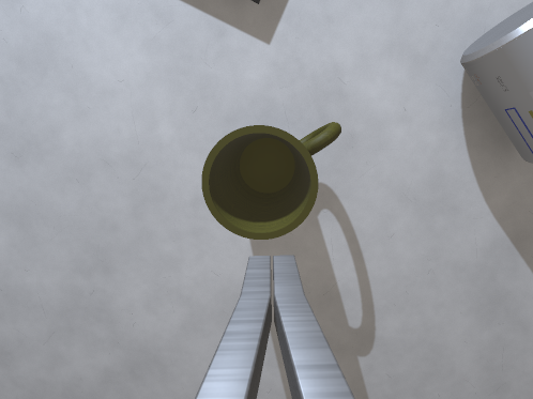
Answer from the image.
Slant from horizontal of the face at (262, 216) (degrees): 88°
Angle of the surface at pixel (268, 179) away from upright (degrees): 90°
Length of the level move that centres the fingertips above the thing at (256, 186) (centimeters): 2.4 cm
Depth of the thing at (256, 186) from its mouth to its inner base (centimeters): 9.2 cm
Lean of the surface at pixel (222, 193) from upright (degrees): 1°
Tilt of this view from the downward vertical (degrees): 15°
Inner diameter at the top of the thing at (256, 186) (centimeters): 6.4 cm
